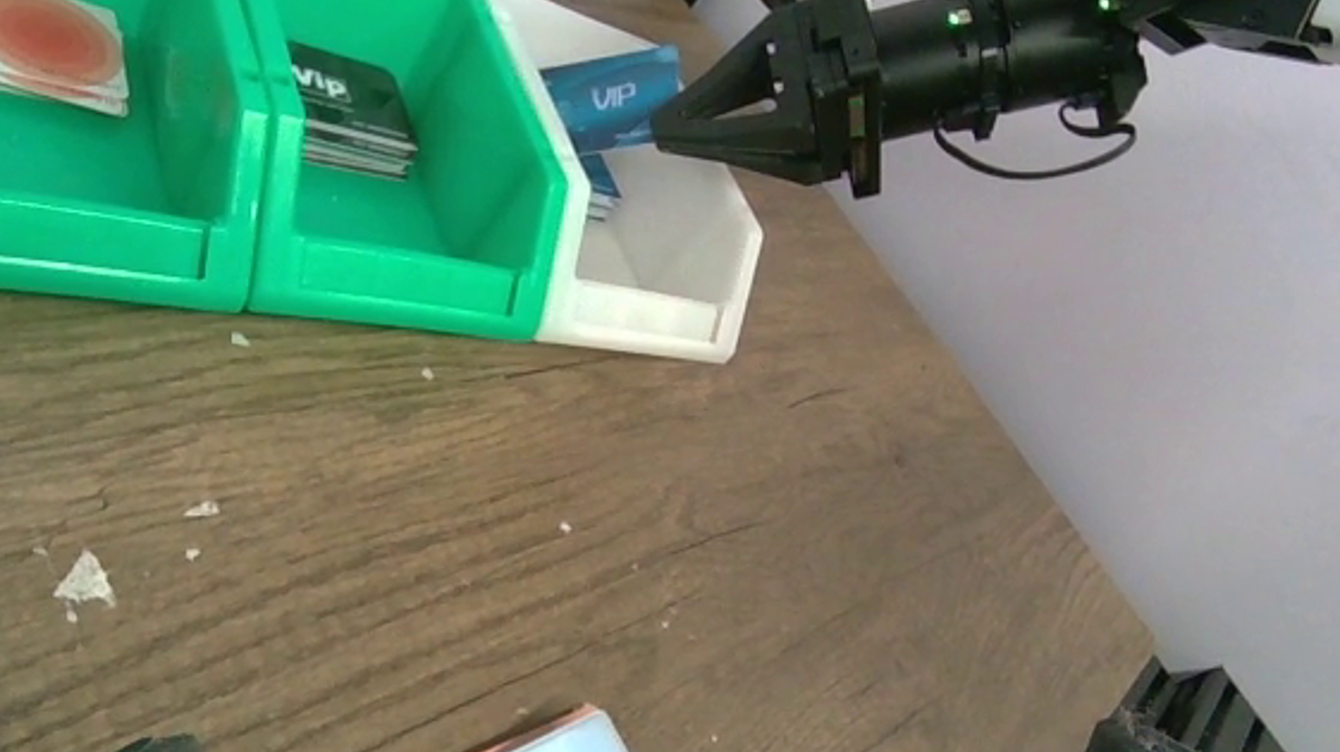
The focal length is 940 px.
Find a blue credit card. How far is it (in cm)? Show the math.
Pixel: (607, 99)
Endpoints: (609, 58), (626, 147)
Span in the image = √((626 - 609)² + (147 - 58)²) = 91 px
True span ≈ 4.5 cm
Depth = focal length · true span / span in the image = 940 · 4.5 / 91 = 46.5 cm
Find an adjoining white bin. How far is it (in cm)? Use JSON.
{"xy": [686, 223], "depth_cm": 49.3}
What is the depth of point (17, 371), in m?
0.29
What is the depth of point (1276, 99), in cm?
60.3
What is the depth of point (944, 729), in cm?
46.0
